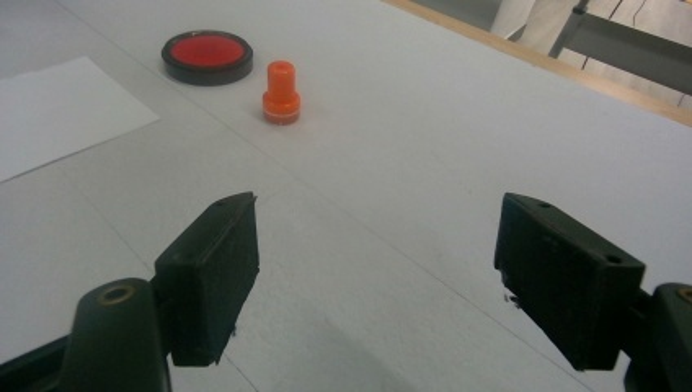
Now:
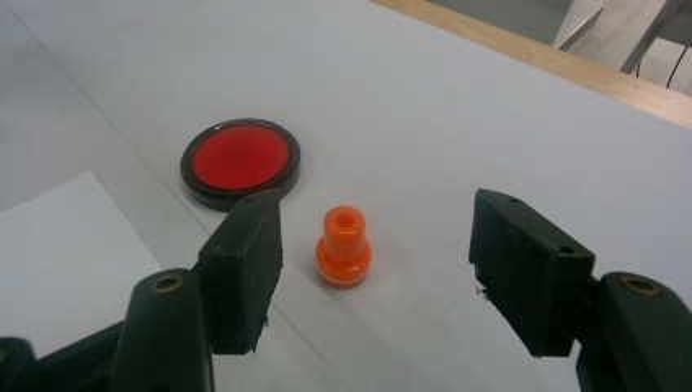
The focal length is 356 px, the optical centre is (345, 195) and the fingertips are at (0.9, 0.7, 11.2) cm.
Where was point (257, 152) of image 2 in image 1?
[219, 49]
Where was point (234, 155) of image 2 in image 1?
[202, 49]
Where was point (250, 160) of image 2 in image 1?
[215, 53]
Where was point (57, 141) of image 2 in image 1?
[53, 39]
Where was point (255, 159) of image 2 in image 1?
[219, 53]
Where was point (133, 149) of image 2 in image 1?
[119, 46]
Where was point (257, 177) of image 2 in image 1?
[218, 61]
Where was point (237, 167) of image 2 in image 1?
[204, 55]
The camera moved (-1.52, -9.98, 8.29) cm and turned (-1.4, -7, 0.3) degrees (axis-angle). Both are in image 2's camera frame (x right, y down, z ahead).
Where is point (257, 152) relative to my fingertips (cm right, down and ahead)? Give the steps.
Same point in image 1: (219, 49)
Lens distortion: small
Without the rotation = (219, 49) rotated by (1.4, 7, -0.3) degrees = (264, 45)
Parallax in y = 45 − 152 = -107 px
Pixels from centre = 45 − 195 = -150 px
Depth = (focal length × move down − pixels from centre × move ahead) / parallax = (356 × (-9.98) − (-150) × 8.29) / (-107) = (-3552.88 − (-1243.5)) / (-107) = -2309.38 / (-107) = 21.6 cm
Right of the camera = (x − centre x) × depth / focal length = (257 − 345) × 21.6 / 356 = -5.3 cm
Down from the camera = (y − centre y) × depth / focal length = (152 − 195) × 21.6 / 356 = -2.6 cm
From the fingertips = (right, down, depth) − fingertips = (-5.3, -2.6, 21.6) − (0.9, 0.7, 11.2) = (-6.2, -3.3, 10.4) cm
If I closed now, would that point be between the fingertips? no
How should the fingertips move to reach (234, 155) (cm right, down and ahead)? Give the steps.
Same point in image 1: (202, 49)
Lens distortion: small
Without the rotation = (202, 49) rotated by (1.4, 7, -0.3) degrees = (248, 45)
Parallax in y = 45 − 155 = -110 px
Pixels from centre = 45 − 195 = -150 px
Depth = (focal length × move down − pixels from centre × move ahead) / parallax = (356 × (-9.98) − (-150) × 8.29) / (-110) = (-3552.88 − (-1243.5)) / (-110) = -2309.38 / (-110) = 21.0 cm
Right of the camera = (x − centre x) × depth / focal length = (234 − 345) × 21.0 / 356 = -6.5 cm
Down from the camera = (y − centre y) × depth / focal length = (155 − 195) × 21.0 / 356 = -2.4 cm
From the fingertips = (right, down, depth) − fingertips = (-6.5, -2.4, 21.0) − (0.9, 0.7, 11.2) = (-7.4, -3.1, 9.8) cm
If I closed now, would that point be between the fingertips? no
